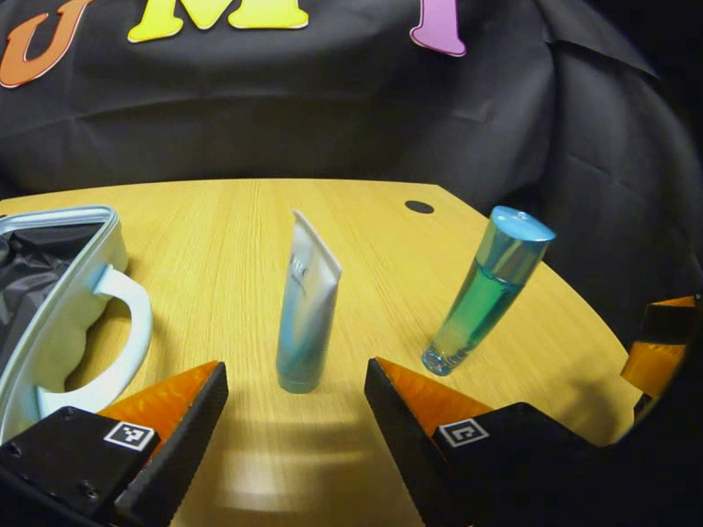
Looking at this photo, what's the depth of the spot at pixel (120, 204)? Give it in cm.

33.8

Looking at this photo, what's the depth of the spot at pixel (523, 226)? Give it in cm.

12.0

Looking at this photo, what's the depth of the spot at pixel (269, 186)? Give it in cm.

47.0

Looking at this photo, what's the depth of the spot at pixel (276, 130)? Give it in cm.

45.4

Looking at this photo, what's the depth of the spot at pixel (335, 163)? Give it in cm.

53.5

